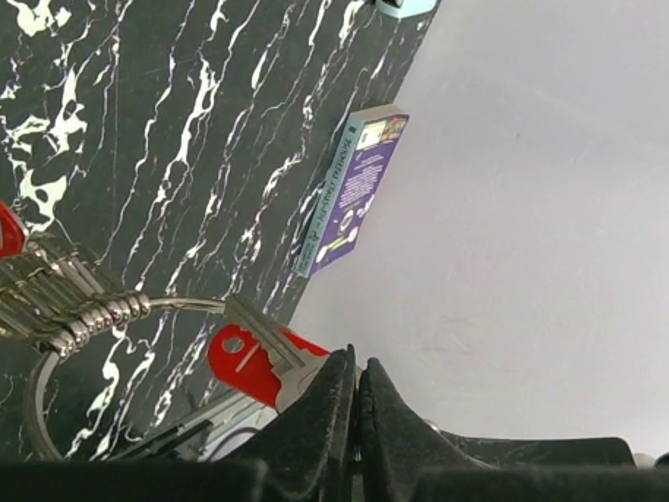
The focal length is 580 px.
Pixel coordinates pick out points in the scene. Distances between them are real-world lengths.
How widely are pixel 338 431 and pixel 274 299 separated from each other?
1.916ft

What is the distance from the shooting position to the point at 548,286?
72.0cm

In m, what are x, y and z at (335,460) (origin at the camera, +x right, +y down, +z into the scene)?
(0.000, 0.030, 0.081)

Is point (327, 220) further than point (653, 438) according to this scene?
No

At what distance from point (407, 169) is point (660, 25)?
1.113 ft

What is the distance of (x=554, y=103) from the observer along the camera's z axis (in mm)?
706

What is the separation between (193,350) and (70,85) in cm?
31.6

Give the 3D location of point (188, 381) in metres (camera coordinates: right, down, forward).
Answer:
(-0.141, 0.126, 0.554)

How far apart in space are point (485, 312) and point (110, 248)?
525mm

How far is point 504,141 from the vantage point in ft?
2.377

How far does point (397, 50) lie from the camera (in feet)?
2.089

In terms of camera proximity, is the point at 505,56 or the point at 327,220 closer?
the point at 327,220

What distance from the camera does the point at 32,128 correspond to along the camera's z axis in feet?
0.839

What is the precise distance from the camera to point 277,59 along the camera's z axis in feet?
1.364

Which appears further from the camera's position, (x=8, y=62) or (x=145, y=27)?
(x=145, y=27)

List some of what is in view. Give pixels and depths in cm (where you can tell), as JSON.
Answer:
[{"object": "red-headed key", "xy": [251, 359], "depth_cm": 15.6}, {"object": "keyring", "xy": [136, 305]}]

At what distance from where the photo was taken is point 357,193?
2.278 ft

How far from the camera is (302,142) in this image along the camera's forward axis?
526 millimetres
